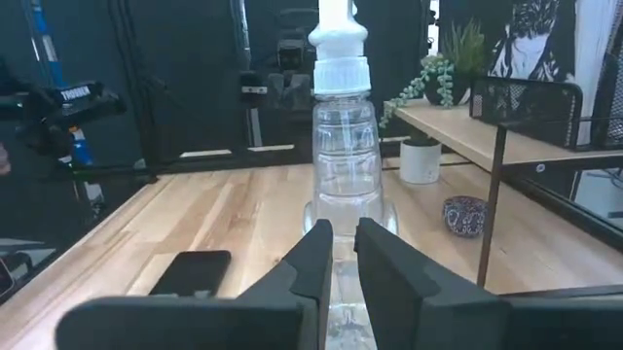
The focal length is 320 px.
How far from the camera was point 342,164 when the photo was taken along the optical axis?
161 millimetres

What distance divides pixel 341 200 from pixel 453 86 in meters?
0.419

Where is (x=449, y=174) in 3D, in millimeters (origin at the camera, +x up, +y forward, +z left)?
(4, 619, -270)

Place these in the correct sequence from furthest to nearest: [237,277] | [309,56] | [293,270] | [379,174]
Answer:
[309,56] → [237,277] → [379,174] → [293,270]

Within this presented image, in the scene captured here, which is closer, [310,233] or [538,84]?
[310,233]

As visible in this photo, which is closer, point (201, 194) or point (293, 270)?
point (293, 270)

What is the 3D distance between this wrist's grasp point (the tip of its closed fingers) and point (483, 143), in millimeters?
267

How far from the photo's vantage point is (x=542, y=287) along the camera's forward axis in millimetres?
324

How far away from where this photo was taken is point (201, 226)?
1.614ft

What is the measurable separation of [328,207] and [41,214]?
222.3 centimetres

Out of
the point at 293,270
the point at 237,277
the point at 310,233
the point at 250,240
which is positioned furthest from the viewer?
the point at 250,240

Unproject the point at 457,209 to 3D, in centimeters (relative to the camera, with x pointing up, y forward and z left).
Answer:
(-4.4, 42.2, -19.4)

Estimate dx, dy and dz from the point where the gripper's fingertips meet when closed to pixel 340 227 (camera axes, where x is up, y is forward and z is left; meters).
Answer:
(-0.007, 0.053, -0.004)

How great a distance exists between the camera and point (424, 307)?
56 mm

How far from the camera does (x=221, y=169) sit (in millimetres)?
746

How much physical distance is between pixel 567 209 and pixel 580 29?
29.6 centimetres

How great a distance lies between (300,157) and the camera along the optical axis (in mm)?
750

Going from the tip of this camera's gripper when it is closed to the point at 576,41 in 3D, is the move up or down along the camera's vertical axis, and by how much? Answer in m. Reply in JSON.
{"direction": "up", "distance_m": 0.133}

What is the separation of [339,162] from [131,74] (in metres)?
0.684

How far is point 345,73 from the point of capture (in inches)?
6.20

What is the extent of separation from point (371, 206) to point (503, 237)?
0.339 meters

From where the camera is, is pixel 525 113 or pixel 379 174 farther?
pixel 525 113

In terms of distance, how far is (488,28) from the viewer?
0.365 metres

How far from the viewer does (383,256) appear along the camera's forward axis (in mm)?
76

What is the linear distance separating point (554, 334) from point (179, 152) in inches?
33.70

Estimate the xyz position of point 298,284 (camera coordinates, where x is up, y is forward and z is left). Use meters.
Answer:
(-0.021, 0.062, 0.003)

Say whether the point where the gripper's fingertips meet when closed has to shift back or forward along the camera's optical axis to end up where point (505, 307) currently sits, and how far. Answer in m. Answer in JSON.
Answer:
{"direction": "back", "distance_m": 0.073}
